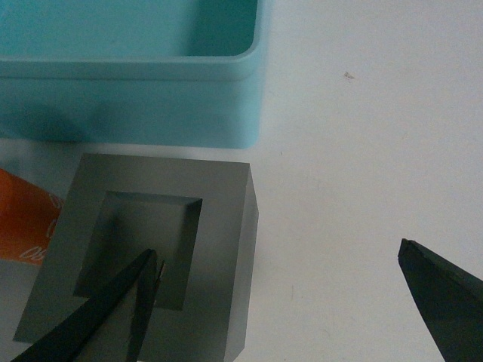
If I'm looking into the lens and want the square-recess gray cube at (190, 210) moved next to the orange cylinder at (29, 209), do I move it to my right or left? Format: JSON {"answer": "right"}
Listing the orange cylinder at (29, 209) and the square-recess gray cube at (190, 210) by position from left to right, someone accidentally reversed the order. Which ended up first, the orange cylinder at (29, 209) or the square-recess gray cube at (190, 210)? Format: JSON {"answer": "the square-recess gray cube"}
